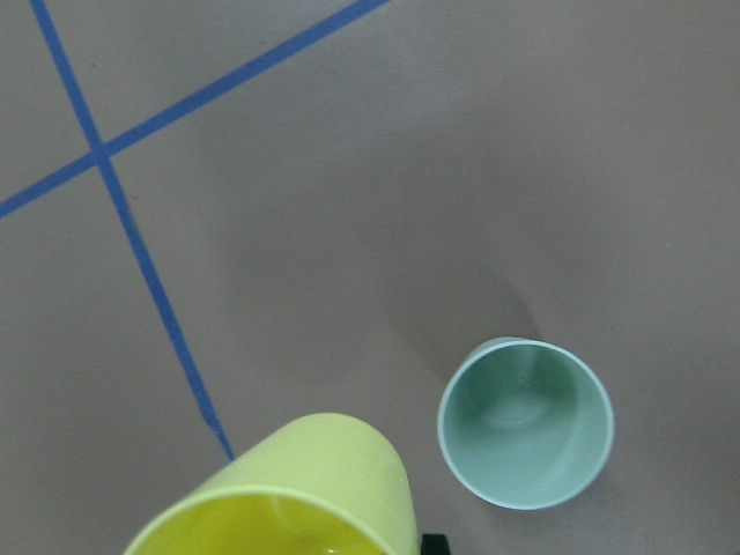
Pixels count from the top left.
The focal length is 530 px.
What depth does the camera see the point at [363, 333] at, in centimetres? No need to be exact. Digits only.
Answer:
34
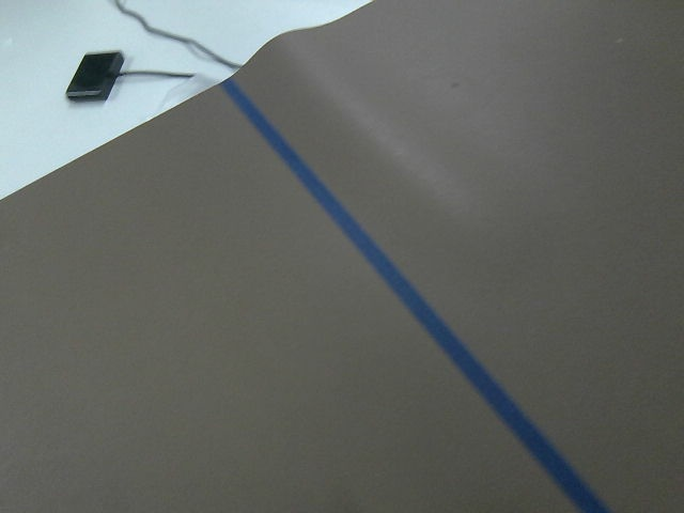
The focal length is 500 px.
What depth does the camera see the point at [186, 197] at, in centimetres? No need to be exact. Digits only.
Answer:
33
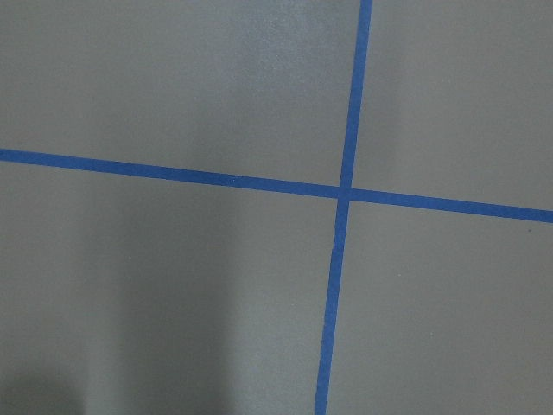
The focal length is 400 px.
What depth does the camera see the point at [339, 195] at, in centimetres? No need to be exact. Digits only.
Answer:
34
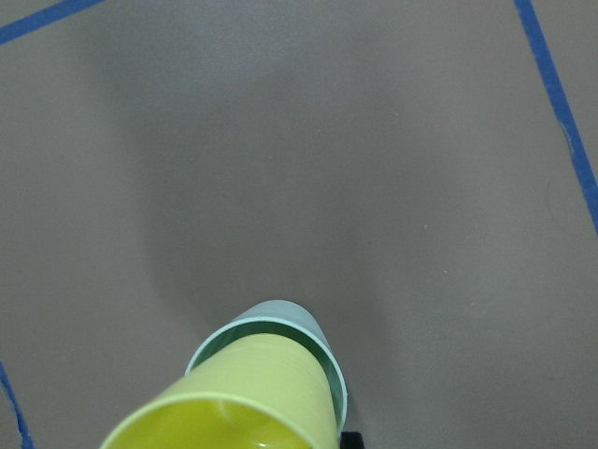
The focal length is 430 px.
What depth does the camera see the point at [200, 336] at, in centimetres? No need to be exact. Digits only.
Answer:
29
